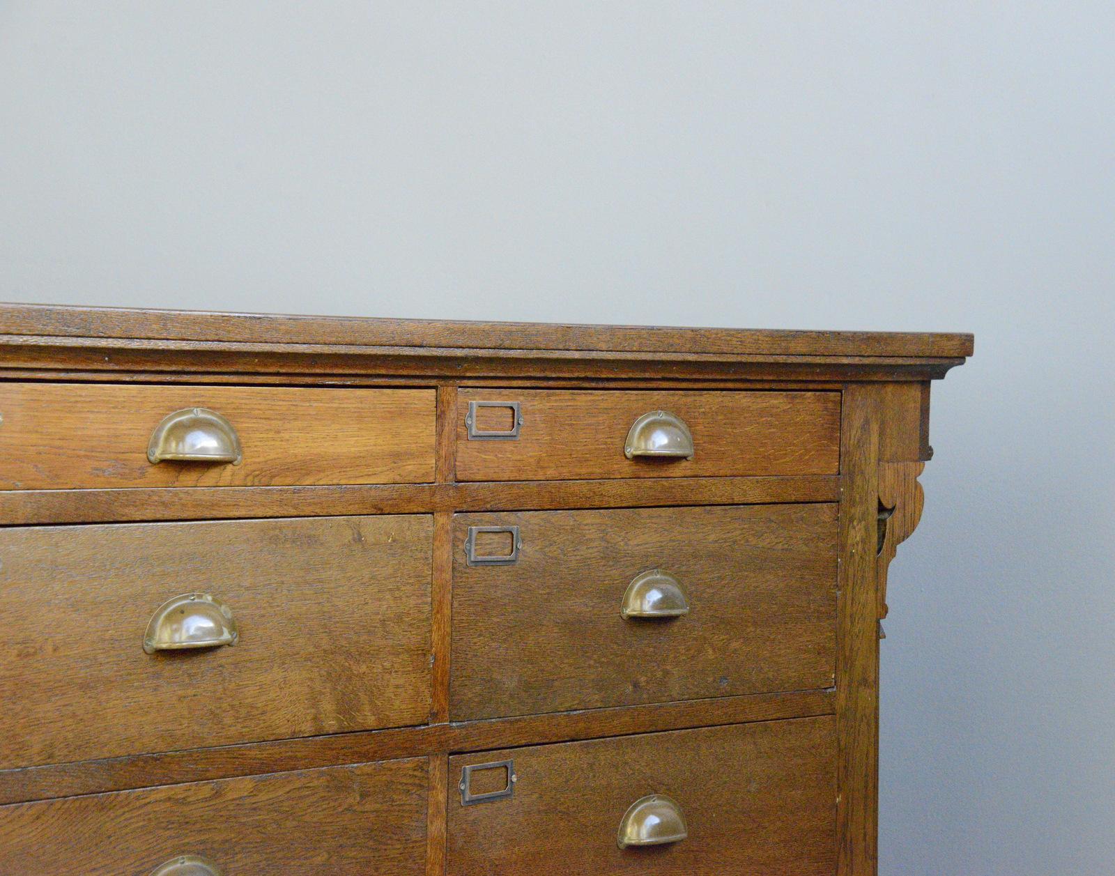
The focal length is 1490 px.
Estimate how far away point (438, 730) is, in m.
1.65
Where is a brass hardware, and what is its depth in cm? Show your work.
Pixel: (194, 438)
Edges: (150, 438), (239, 439)
Span in pixels = √((239 − 150)² + (439 − 438)²) = 89 px
Physical span ≈ 9.1 cm
Depth = focal length × physical span ÷ span in pixels = 1490 × 9.1 ÷ 89 = 152.3 cm
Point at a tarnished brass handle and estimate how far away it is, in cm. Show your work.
Pixel: (191, 624)
Edges: (144, 634), (233, 619)
Span in pixels = √((233 − 144)² + (634 − 619)²) = 90 px
Physical span ≈ 9.4 cm
Depth = focal length × physical span ÷ span in pixels = 1490 × 9.4 ÷ 90 = 155.6 cm
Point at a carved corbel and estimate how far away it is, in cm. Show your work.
Pixel: (895, 518)
Edges: (880, 636), (906, 463)
Span in pixels = √((906 − 880)² + (636 − 463)²) = 175 px
Physical span ≈ 21.6 cm
Depth = focal length × physical span ÷ span in pixels = 1490 × 21.6 ÷ 175 = 183.9 cm
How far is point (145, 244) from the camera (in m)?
2.23
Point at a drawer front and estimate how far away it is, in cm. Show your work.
Pixel: (638, 433)
Edges: (457, 436), (839, 433)
Span in pixels = √((839 − 457)² + (436 − 433)²) = 382 px
Physical span ≈ 43.8 cm
Depth = focal length × physical span ÷ span in pixels = 1490 × 43.8 ÷ 382 = 170.8 cm
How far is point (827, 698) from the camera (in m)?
1.80
